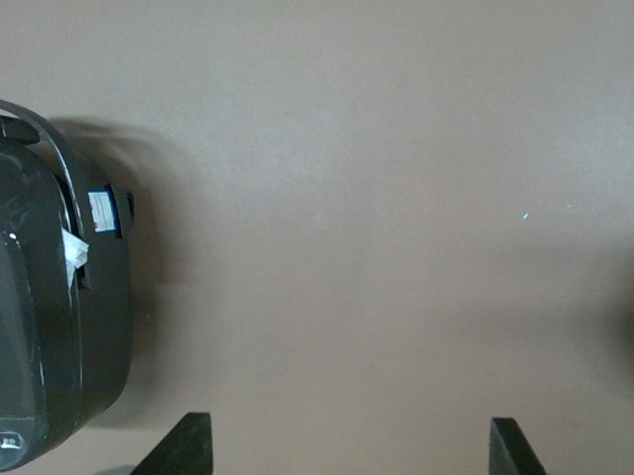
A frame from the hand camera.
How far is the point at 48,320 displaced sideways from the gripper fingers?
Left: 31.1 cm.

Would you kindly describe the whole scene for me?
A plain, smooth surface fills most of the view, with a glossy dark object that has a handle partly visible on the left. Two dark gripper fingers poke in at the bottom edge, and there is a blurry shadow at the right. A few tiny pale specks can also be seen on the surface.

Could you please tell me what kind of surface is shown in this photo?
A plain, smooth beige-grey surface.

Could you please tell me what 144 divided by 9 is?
144 divided by 9 is 16.

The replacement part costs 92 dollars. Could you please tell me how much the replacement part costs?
The replacement part costs 92 dollars.

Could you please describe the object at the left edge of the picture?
It is a glossy, dark, rounded appliance-like object with a curved handle, partly cut off by the edge of the picture.

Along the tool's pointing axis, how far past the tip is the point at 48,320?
~28.7 cm.

